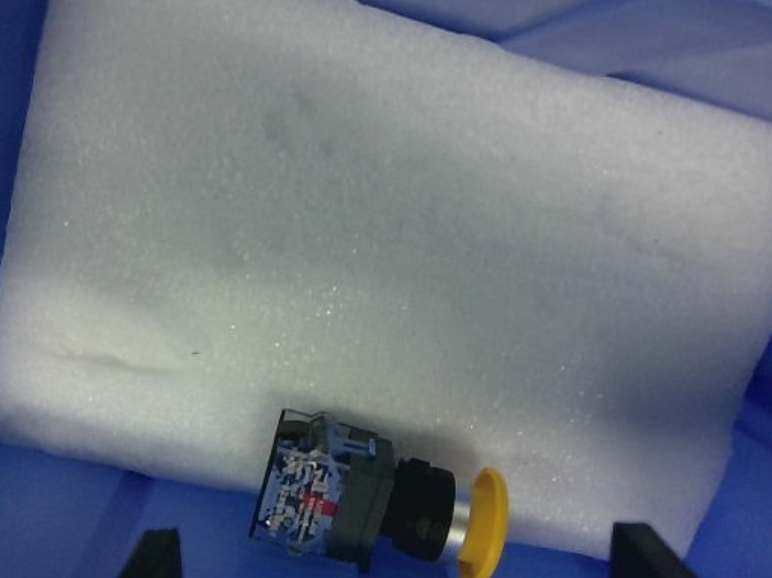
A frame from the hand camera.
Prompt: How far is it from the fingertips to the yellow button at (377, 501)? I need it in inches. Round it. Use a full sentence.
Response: From the end effector fingertips to the yellow button at (377, 501) it is 2 in.

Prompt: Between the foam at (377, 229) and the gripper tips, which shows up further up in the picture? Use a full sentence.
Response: The foam at (377, 229) is further up in the picture.

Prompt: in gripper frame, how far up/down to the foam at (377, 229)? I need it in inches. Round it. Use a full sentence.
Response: The gripper's vertical error to the foam at (377, 229), expressed in its own frame, is 3 in up.

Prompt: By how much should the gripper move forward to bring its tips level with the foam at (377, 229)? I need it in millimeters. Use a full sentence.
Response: The approach-axis offset between the TCP and the foam at (377, 229) is 76 mm.

